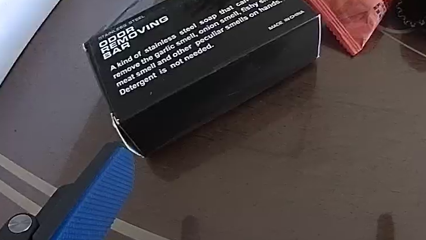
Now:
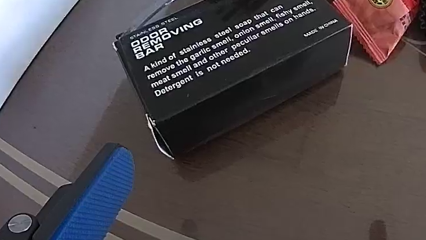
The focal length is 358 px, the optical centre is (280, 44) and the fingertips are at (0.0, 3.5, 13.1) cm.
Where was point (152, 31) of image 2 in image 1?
[120, 30]
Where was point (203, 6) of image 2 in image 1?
[171, 3]
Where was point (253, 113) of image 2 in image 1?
[222, 109]
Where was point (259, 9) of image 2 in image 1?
[225, 4]
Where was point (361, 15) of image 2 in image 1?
[333, 5]
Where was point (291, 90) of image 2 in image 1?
[261, 85]
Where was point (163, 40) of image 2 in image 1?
[129, 39]
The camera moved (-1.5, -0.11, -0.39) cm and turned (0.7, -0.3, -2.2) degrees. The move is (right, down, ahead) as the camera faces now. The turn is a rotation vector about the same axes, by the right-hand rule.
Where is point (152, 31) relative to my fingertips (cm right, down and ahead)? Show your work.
In image 1: (120, 30)
Lens distortion: too large to triangulate
Estimated depth ~ 16.9 cm
Right of the camera ~ -6.3 cm
Down from the camera ~ -0.7 cm
From the fingertips = (right, down, depth) - fingertips = (-6.3, -0.7, 16.9) - (0.0, 3.5, 13.1) = (-6.3, -4.2, 3.8) cm
Between the fingers? no
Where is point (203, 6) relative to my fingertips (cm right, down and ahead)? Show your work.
In image 1: (171, 3)
Lens distortion: too large to triangulate
Estimated depth ~ 18.0 cm
Right of the camera = (x - centre x) * depth / focal length = (203 - 280) * 18.0 / 358 = -3.9 cm
Down from the camera = (y - centre y) * depth / focal length = (6 - 44) * 18.0 / 358 = -1.9 cm
From the fingertips = (right, down, depth) - fingertips = (-3.9, -1.9, 18.0) - (0.0, 3.5, 13.1) = (-3.9, -5.4, 4.9) cm
Between the fingers? no
